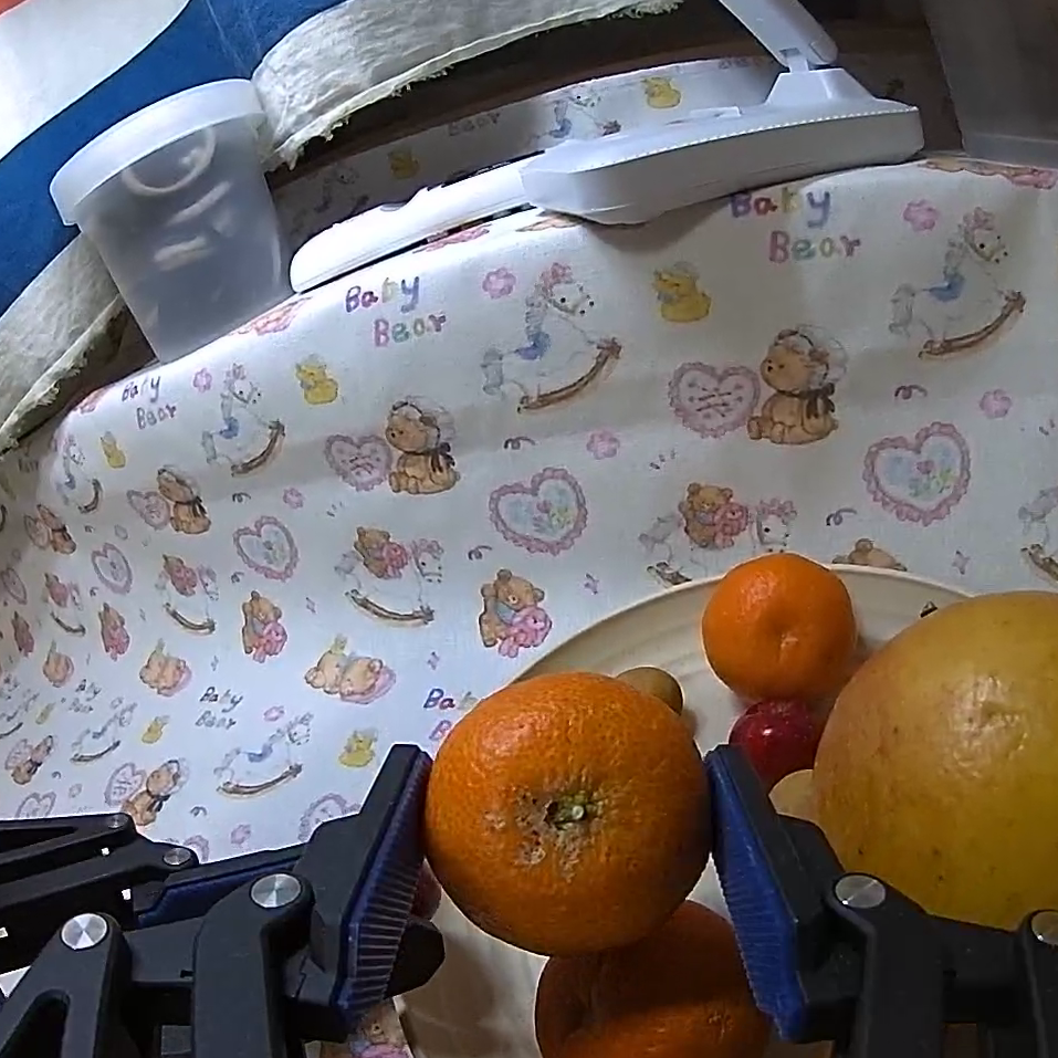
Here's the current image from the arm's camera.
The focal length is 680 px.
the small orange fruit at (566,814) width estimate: 5 centimeters
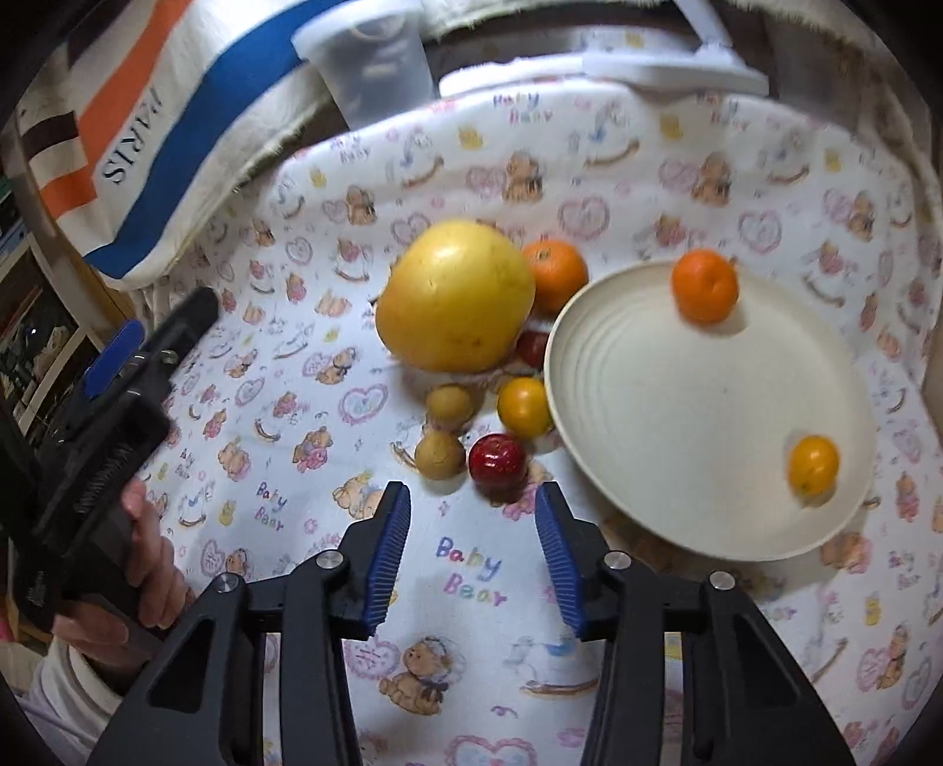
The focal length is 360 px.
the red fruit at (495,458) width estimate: 3 centimeters
